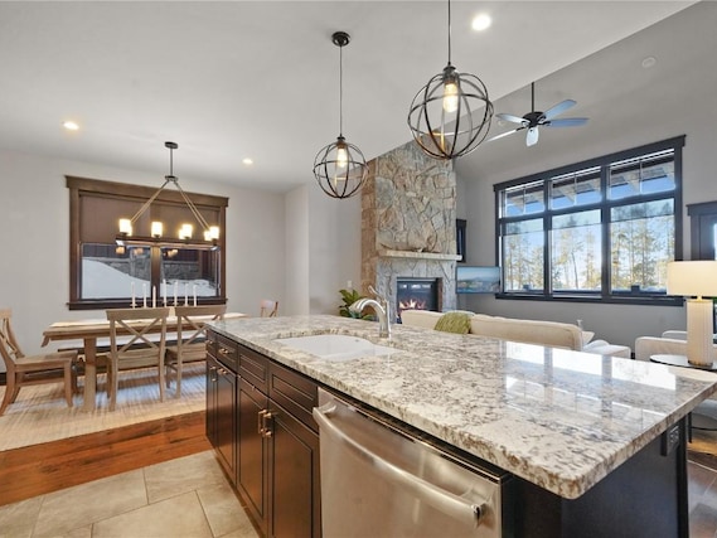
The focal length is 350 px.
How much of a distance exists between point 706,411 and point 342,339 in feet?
11.9

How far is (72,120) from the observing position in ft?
11.3

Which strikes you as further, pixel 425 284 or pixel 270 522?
pixel 425 284

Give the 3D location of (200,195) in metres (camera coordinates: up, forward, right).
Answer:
(1.12, 5.49, -2.43)

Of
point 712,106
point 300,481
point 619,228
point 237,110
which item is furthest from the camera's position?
point 619,228

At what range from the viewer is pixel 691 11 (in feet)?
12.4

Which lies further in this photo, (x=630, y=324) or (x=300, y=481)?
(x=630, y=324)

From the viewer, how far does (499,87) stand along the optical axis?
2.88 metres

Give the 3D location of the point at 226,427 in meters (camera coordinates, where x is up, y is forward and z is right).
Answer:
(-0.94, 2.11, -0.78)

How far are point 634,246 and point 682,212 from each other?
0.78m

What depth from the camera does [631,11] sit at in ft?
6.68

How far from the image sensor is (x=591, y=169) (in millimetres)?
6267

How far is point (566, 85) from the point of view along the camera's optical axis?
198 inches

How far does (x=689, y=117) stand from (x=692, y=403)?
622 cm

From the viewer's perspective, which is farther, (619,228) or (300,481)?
(619,228)

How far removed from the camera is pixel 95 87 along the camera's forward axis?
2844mm

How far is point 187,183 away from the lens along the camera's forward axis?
5.42 metres

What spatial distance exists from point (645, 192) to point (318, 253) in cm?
533

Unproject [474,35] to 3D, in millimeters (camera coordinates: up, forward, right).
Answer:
(1488, 2257, 741)

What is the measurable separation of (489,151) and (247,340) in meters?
6.91

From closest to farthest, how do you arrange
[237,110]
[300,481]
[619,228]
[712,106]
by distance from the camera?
1. [300,481]
2. [237,110]
3. [712,106]
4. [619,228]

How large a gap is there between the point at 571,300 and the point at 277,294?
5227mm

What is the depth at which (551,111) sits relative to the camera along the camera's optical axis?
3.88 meters
